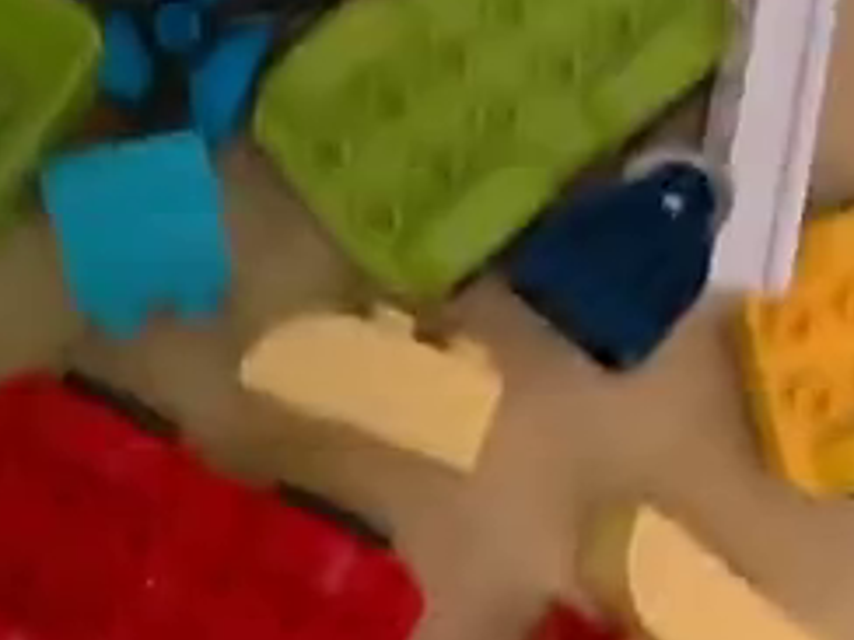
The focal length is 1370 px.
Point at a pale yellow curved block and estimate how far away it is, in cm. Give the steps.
Position in the image: (362, 375)
Opposite edges: (268, 332), (495, 415)
Size in pixels = √((495 - 268)² + (415 - 332)²) = 242 px
True size ≈ 4.6 cm
Distance from the camera = focal length × true size / size in pixels = 1370 × 4.6 / 242 = 26.0 cm
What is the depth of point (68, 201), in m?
0.261
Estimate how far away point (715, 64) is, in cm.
27.7
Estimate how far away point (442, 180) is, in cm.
27.2
